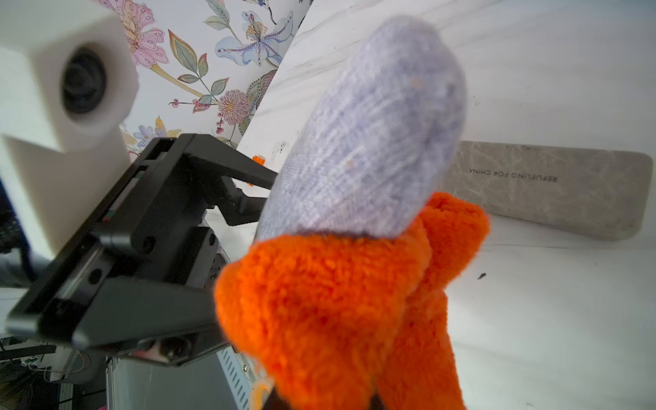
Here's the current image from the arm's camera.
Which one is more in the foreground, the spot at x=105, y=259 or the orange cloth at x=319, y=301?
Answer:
orange cloth at x=319, y=301
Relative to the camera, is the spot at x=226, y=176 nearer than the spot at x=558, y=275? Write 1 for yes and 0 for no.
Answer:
1
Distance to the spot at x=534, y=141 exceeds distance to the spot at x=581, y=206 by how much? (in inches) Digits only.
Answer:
2.2
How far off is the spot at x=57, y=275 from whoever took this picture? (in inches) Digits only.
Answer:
3.5
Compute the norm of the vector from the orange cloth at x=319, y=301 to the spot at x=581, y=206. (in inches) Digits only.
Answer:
10.1
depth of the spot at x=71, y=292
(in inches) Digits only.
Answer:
3.4
